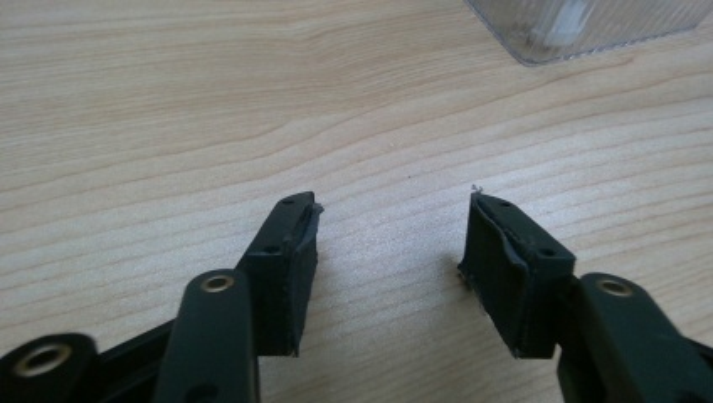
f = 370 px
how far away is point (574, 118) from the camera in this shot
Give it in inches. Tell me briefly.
The camera's distance to point (574, 118) comes out to 5.6 in.
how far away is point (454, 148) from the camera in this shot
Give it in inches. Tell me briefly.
The camera's distance to point (454, 148) comes out to 5.3 in.
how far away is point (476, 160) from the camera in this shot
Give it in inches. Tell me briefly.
The camera's distance to point (476, 160) comes out to 5.2 in.
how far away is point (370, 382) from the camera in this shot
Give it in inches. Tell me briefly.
The camera's distance to point (370, 382) comes out to 3.7 in.
